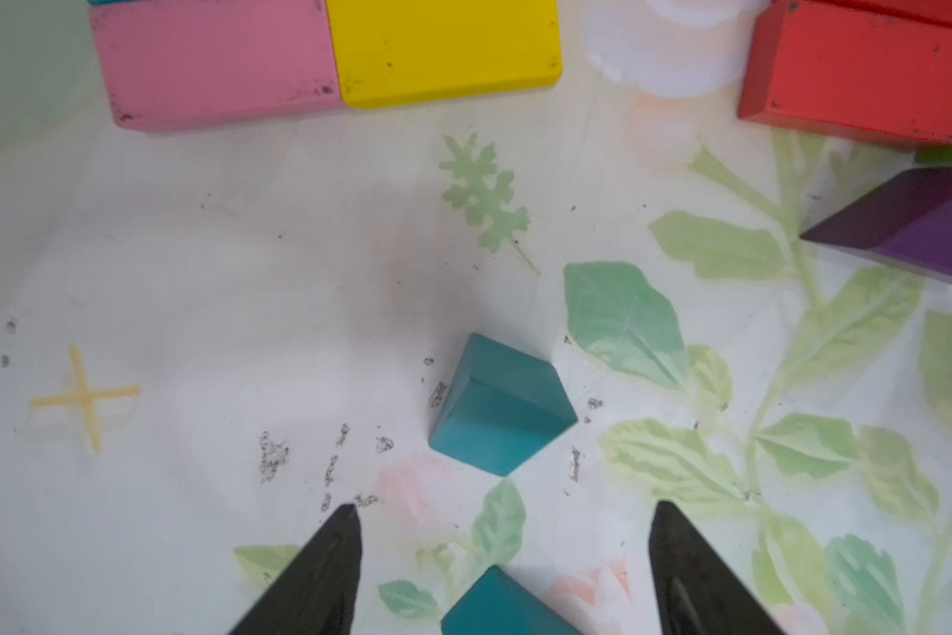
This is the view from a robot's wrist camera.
Which way is the yellow brick at (x=440, y=31) from the gripper, left or right? left
How far to go forward till I'm level with the yellow brick at (x=440, y=31) in mm? 73
The pink brick at (x=218, y=56), left of the hand or right of it? left
